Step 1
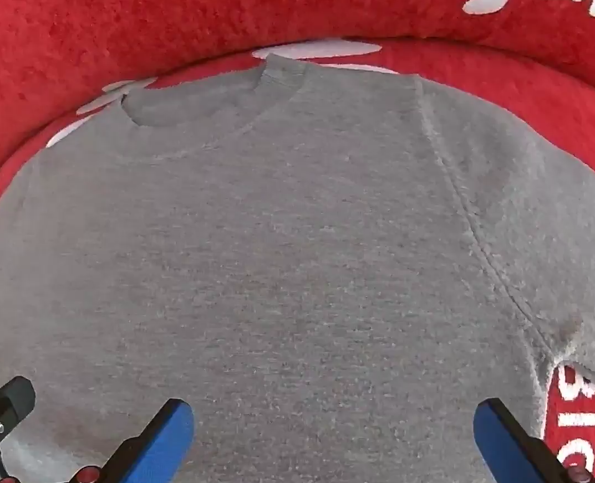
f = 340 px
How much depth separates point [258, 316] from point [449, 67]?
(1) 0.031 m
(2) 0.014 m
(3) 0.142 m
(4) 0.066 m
4
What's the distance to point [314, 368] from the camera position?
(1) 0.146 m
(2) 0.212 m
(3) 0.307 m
1
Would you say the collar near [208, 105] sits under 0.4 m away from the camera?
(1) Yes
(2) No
1
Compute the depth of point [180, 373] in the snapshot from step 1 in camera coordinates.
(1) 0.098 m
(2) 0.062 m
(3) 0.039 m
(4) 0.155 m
4
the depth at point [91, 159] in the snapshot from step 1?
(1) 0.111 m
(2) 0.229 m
2
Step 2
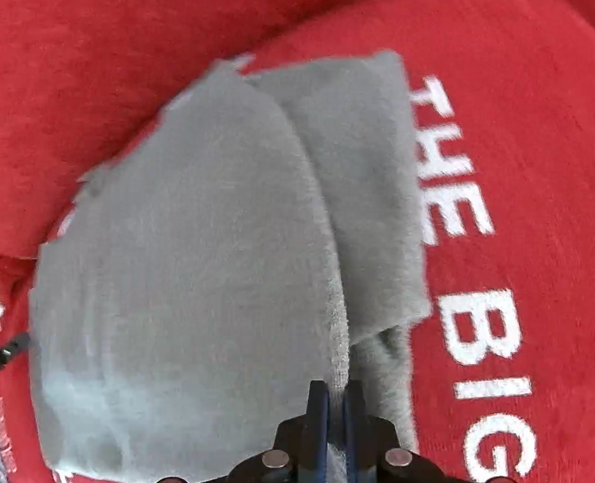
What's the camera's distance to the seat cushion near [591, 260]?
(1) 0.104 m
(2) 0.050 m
1
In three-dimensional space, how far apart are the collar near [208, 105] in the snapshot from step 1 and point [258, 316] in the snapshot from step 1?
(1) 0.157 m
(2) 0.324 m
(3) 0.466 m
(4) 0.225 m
1
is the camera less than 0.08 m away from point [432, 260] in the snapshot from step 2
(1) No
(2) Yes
1
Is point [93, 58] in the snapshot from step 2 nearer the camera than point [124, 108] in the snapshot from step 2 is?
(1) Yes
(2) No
1
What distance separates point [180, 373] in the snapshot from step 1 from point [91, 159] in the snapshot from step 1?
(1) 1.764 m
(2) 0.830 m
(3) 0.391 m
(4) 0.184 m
4
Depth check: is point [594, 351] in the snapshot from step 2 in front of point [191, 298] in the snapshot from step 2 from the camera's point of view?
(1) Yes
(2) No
1
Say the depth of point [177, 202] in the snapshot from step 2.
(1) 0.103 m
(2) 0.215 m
2
